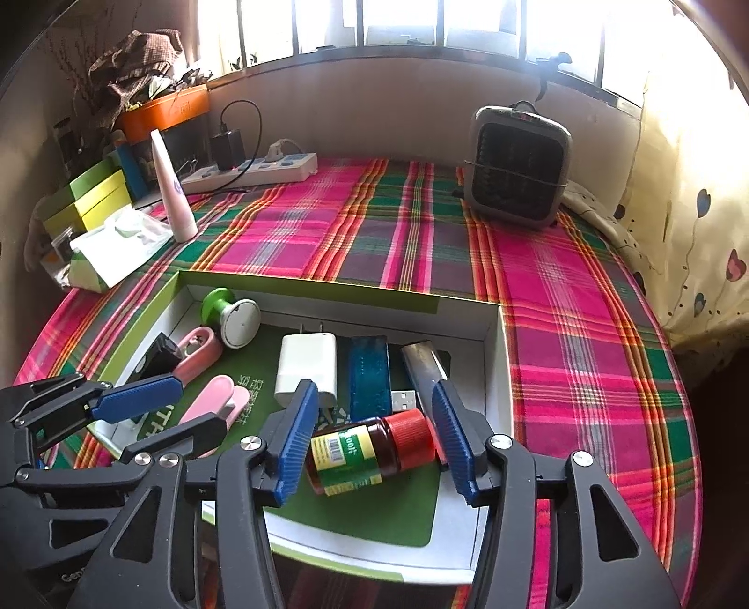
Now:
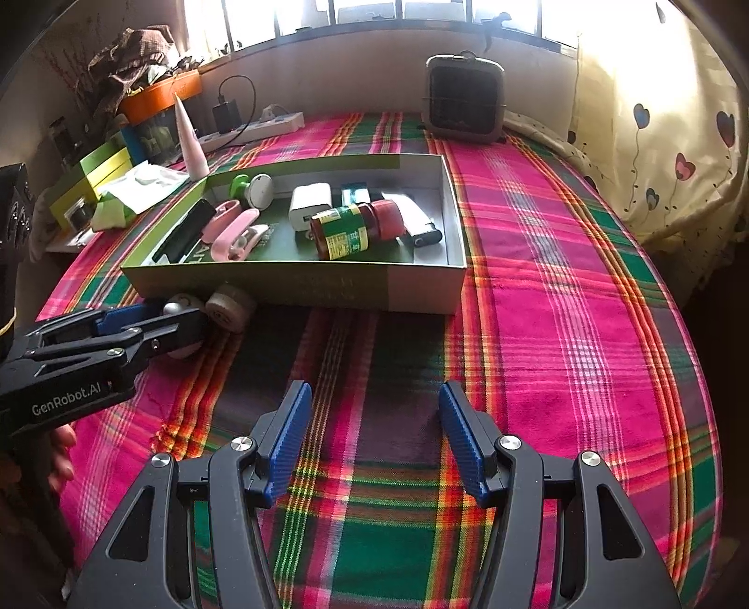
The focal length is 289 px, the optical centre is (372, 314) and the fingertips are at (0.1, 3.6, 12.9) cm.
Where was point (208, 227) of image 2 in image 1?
[174, 372]
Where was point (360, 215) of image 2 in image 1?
[373, 458]
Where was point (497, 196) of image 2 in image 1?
[554, 349]
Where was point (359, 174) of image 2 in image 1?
[378, 314]
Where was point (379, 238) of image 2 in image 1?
[398, 472]
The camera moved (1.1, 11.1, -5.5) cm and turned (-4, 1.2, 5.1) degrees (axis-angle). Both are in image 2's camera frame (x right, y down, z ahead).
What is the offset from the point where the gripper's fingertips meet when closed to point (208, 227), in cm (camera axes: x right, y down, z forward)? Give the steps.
In image 1: (174, 372)
Lens distortion: too large to triangulate
Estimated depth ≈ 20.5 cm
Right of the camera ≈ -13.7 cm
Down from the camera ≈ -7.2 cm
From the fingertips = (right, down, depth) - fingertips = (-13.7, -7.2, 20.5) - (0.1, 3.6, 12.9) = (-13.8, -10.8, 7.6) cm
Between the fingers? no
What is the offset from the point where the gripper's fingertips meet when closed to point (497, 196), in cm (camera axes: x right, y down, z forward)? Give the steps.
In image 1: (554, 349)
Lens distortion: too large to triangulate
Estimated depth ≈ 23.7 cm
Right of the camera ≈ 11.7 cm
Down from the camera ≈ -11.1 cm
From the fingertips = (right, down, depth) - fingertips = (11.7, -11.1, 23.7) - (0.1, 3.6, 12.9) = (11.6, -14.7, 10.8) cm
Between the fingers? no
